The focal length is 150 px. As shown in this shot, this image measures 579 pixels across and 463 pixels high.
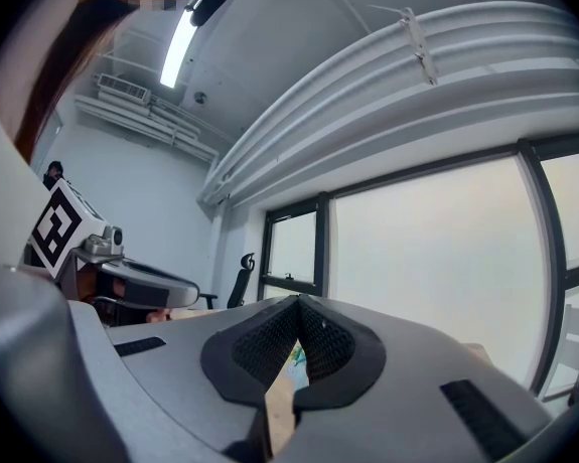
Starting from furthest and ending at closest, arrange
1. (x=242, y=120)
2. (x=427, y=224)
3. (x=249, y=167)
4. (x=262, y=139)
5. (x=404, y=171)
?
(x=242, y=120) > (x=249, y=167) > (x=262, y=139) > (x=404, y=171) > (x=427, y=224)

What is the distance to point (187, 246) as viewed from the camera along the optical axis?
7.364 ft

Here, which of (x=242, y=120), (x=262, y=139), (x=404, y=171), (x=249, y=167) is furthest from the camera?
(x=242, y=120)

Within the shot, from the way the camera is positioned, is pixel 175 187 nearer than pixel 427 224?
No

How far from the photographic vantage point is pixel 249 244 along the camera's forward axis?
74.60 inches

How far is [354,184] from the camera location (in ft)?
3.97

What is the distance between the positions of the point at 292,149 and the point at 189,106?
7.380ft

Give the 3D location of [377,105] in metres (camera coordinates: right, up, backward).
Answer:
(0.532, 0.774, -0.668)

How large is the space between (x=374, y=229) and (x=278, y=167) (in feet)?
3.54

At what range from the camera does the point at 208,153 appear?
2345 mm

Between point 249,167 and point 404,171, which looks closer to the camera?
point 404,171

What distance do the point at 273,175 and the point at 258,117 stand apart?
1.37 m

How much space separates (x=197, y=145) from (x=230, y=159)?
1.44 m

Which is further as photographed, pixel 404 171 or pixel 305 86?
pixel 404 171

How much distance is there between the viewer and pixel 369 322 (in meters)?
0.07

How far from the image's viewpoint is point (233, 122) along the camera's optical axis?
7.215ft

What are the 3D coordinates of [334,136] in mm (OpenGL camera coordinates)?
(338, 719, -993)

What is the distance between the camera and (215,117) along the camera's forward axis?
207.1cm

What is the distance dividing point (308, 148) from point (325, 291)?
1.22 meters

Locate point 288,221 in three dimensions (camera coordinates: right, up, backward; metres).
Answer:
(-0.012, 0.116, -1.840)

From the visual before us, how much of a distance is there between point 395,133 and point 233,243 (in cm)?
223.2

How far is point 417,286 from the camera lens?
30.48 inches

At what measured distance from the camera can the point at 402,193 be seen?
0.94m
